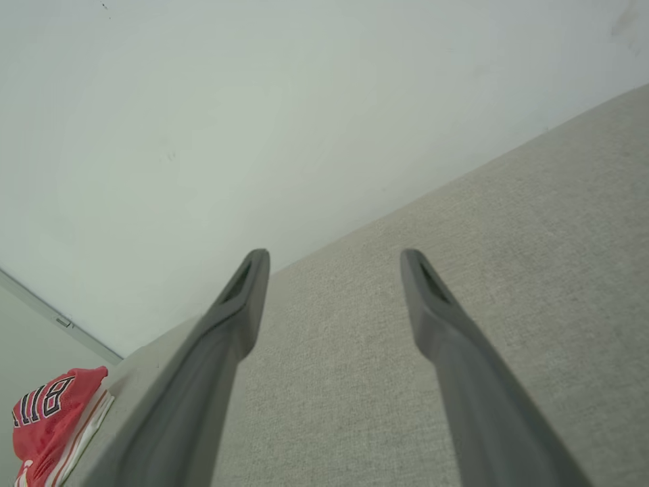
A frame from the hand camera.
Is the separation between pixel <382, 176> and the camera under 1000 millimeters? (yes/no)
Yes
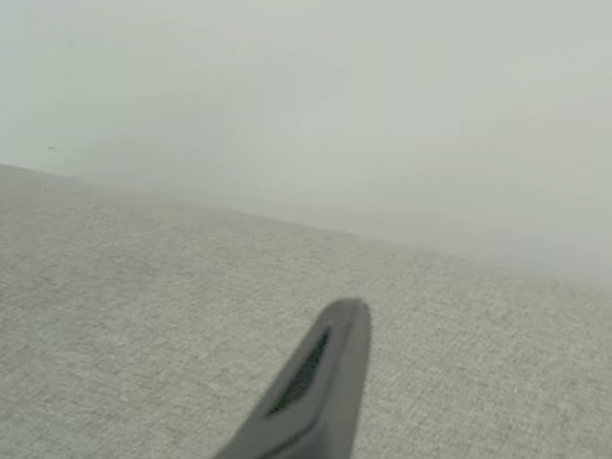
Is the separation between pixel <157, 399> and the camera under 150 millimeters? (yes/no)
No
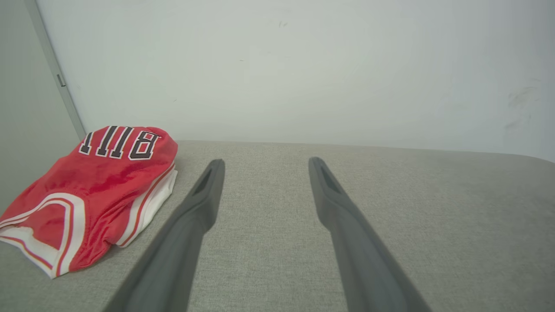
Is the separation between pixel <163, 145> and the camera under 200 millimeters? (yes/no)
No
